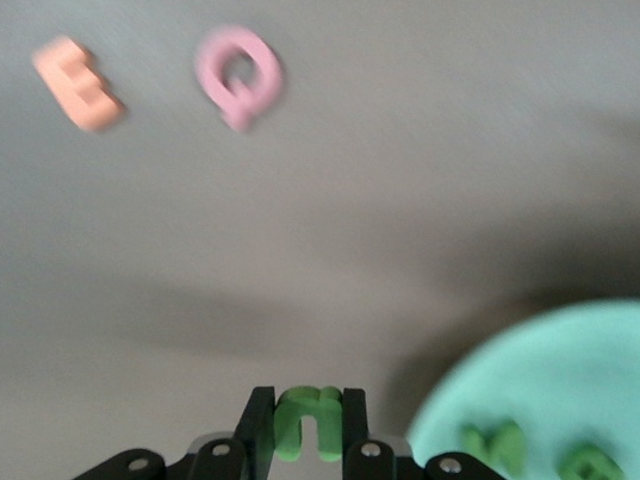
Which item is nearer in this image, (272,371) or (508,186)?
(508,186)

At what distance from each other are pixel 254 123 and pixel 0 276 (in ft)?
0.480

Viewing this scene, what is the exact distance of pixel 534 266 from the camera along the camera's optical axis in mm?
220

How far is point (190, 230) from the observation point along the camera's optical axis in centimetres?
22.1

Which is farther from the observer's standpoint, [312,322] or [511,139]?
[312,322]

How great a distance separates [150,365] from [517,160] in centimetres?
20.6

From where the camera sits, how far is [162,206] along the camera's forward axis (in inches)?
8.64

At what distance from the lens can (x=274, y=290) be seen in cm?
22.6

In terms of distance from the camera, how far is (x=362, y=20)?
20.0 centimetres

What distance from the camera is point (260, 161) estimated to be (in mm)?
214

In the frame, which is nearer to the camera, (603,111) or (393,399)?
(603,111)

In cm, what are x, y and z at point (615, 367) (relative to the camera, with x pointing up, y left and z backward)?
(-6.4, -14.9, -22.3)

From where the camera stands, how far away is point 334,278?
224mm

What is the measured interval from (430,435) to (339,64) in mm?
180

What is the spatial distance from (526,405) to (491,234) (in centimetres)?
9.2

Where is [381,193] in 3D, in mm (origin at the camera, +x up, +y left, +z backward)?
(21, -29, -215)

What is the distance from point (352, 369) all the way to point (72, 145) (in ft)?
0.559

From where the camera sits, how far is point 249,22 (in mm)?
202

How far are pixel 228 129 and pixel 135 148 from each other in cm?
4.4

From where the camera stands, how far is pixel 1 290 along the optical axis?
0.230 m

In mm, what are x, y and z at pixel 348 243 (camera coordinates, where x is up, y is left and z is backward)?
(-2, -14, -221)
